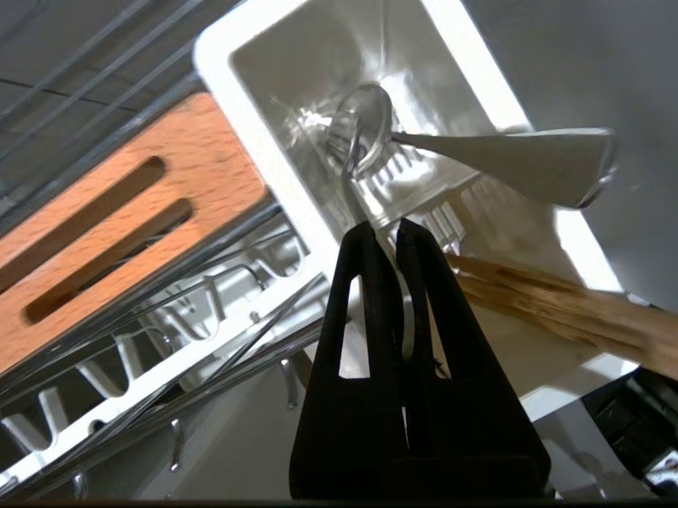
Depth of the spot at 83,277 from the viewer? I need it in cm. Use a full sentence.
From the viewpoint of this photo, the spot at 83,277 is 19.5 centimeters away.
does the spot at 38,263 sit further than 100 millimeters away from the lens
yes
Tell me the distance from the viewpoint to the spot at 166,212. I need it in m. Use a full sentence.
The camera is separated from the spot at 166,212 by 0.184 meters.
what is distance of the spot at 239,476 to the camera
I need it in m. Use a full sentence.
The range from the camera to the spot at 239,476 is 0.493 meters.
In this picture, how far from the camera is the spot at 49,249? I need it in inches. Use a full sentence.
Seen from the camera, the spot at 49,249 lies at a depth of 7.8 inches.
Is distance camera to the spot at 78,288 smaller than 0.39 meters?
yes
